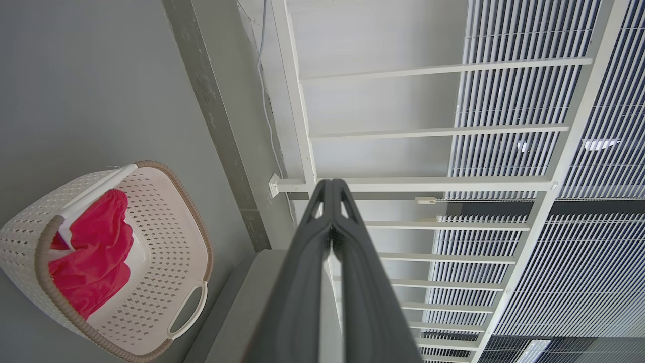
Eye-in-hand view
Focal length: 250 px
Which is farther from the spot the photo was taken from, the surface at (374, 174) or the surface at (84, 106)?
The surface at (374, 174).

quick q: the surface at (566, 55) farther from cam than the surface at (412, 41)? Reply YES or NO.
NO.

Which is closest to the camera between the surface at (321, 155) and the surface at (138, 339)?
The surface at (138, 339).

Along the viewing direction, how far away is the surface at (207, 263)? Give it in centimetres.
Roughly 50.7 cm.

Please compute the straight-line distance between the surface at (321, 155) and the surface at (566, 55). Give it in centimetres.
Roughly 87.2 cm.

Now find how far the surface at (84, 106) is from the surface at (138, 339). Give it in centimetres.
Roughly 40.1 cm.

